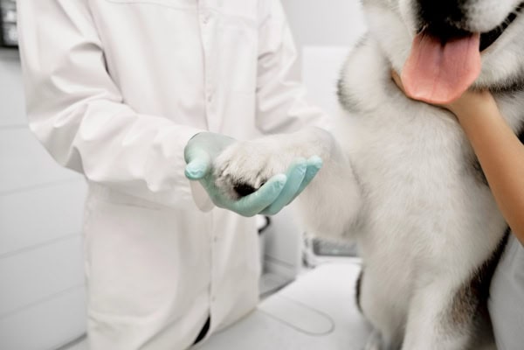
Input: Of the two, the surface at 218,178 and the surface at 403,113, which one is farther back?
Output: the surface at 403,113
Input: Of the two, the teal latex glove at 259,197 and the surface at 127,231, which one is farther back?
Output: the surface at 127,231
Input: Give the depth of the surface at 226,73 relative to the camera.
Output: ~111.6 centimetres
Input: So how far is the teal latex glove at 259,197 from the surface at 403,113?
Output: ~29.3 centimetres
